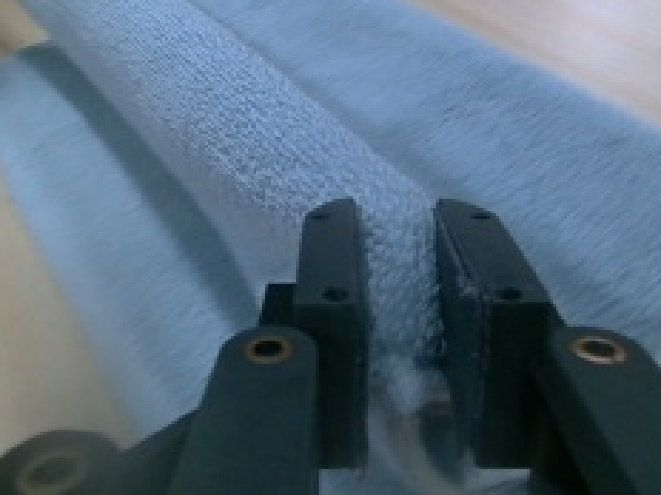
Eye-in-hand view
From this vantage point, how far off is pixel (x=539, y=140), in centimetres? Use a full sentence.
Pixel (x=539, y=140) lies at roughly 21.4 centimetres from the camera.
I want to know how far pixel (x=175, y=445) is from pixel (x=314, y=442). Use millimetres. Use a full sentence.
Going straight from pixel (x=175, y=445) to pixel (x=314, y=442) covers 15 millimetres.
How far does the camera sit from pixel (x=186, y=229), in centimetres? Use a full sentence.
In camera coordinates, pixel (x=186, y=229) has a depth of 23.6 centimetres.
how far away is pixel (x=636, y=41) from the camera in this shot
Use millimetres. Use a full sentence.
Pixel (x=636, y=41) appears at a camera distance of 264 millimetres.
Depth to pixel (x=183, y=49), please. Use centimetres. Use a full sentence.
The z-distance from the camera to pixel (x=183, y=49) is 20.1 centimetres.
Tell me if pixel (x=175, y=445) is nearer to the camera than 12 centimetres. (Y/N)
Y
